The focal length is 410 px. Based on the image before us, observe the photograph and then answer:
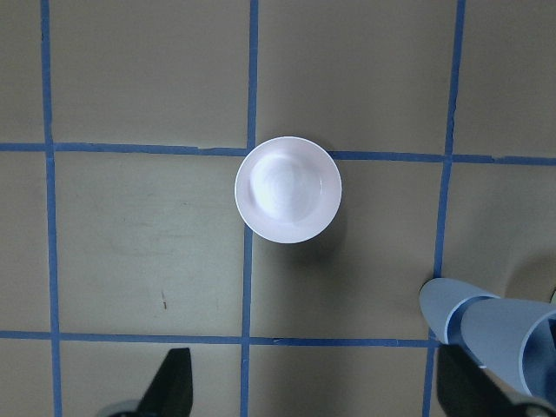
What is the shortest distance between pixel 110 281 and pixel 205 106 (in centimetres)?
25.0

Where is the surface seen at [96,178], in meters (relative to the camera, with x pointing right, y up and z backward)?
(-0.228, 0.035, -0.490)

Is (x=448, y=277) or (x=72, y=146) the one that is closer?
(x=72, y=146)

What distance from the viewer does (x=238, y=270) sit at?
513 millimetres

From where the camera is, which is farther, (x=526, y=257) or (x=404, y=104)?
(x=526, y=257)

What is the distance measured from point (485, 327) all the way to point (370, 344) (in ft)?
0.640

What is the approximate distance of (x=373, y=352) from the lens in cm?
53.5

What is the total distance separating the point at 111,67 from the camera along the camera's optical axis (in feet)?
1.541

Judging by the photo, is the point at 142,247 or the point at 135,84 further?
the point at 142,247

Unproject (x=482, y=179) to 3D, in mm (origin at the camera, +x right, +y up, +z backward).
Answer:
(244, 35, -501)

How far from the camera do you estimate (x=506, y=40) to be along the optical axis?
47.3cm

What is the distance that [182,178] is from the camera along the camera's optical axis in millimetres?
492

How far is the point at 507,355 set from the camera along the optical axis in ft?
1.076

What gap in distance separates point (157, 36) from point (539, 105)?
459 mm

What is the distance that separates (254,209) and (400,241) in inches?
7.44

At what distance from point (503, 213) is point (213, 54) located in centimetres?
40.4

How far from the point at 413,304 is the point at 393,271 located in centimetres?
5.3

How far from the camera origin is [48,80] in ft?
1.544

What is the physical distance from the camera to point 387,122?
19.19 inches

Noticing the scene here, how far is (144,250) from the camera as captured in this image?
50.6 cm

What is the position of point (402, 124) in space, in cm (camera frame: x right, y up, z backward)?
(14.1, 10.0, -48.8)
